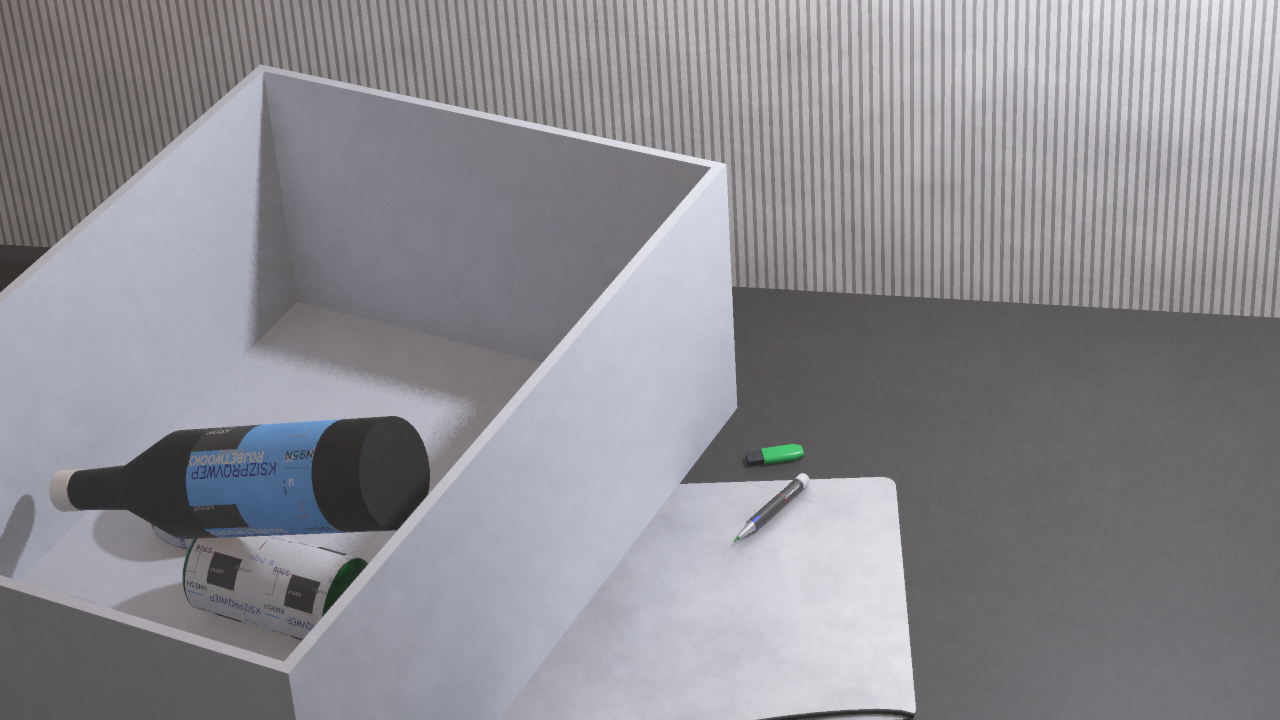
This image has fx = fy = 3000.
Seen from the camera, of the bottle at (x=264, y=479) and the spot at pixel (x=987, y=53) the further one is the spot at pixel (x=987, y=53).
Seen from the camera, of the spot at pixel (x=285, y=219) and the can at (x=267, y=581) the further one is the spot at pixel (x=285, y=219).
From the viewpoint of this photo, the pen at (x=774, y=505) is 2.18 m away.
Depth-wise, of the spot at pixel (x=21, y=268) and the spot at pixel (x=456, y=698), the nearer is the spot at pixel (x=456, y=698).
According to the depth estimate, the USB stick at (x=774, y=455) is 2.24 m from the camera.
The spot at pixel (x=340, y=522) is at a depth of 1.98 m.
